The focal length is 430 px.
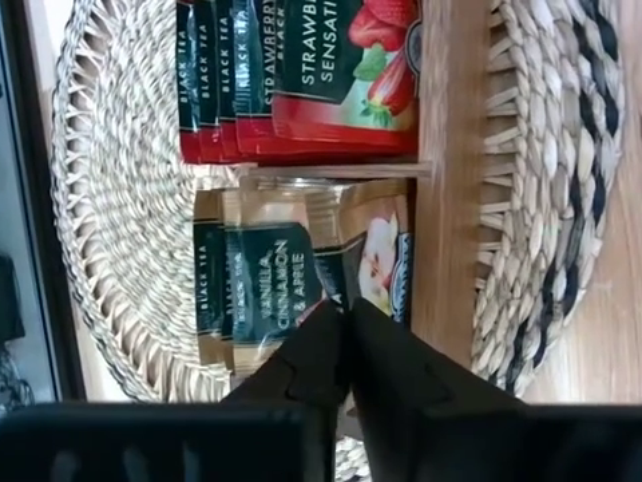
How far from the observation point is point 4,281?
2189 millimetres

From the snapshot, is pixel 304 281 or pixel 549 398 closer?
pixel 304 281

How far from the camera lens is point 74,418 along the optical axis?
0.03m

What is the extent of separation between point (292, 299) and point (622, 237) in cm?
11.3

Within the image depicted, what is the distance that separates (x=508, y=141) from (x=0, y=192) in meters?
2.79

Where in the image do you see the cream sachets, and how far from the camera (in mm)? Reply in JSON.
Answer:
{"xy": [278, 269], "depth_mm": 136}

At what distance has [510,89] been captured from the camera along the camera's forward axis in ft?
0.52

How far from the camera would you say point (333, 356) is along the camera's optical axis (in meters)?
0.07

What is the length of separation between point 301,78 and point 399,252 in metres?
0.06

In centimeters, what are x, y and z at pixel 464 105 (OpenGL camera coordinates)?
(4.7, 4.4, -14.3)

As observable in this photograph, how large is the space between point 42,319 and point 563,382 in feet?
1.22

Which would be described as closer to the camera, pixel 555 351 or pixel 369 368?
pixel 369 368

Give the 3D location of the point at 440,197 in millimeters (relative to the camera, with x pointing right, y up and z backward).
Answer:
(35, 13, -130)

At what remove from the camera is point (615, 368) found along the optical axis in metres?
0.15

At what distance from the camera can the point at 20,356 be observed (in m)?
2.29

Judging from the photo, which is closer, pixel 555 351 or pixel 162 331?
pixel 555 351

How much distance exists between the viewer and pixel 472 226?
16.2 cm

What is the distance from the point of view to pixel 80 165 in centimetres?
31.9
